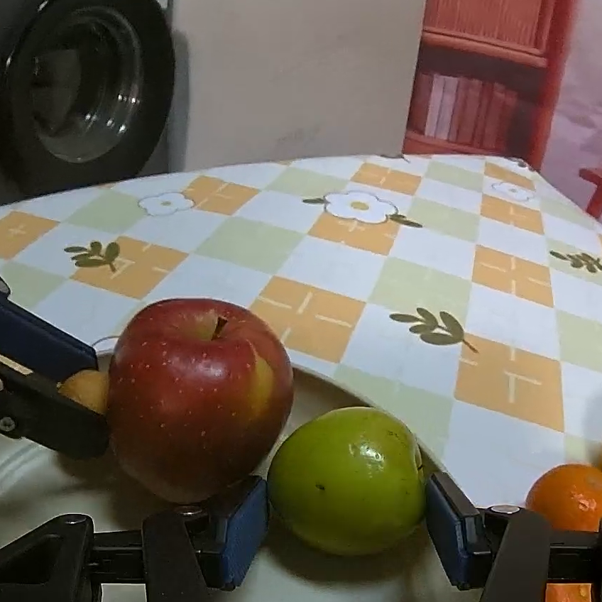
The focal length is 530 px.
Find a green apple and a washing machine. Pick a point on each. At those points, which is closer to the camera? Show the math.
Green apple: at (349, 480), depth ~ 13.0 cm
Washing machine: at (67, 70), depth ~ 88.9 cm
Depths: 13.0 < 88.9
Closer: green apple
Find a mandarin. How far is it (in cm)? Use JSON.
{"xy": [575, 496], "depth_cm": 16.5}
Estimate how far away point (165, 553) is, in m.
0.08
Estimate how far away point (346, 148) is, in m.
1.08
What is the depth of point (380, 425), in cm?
14.0
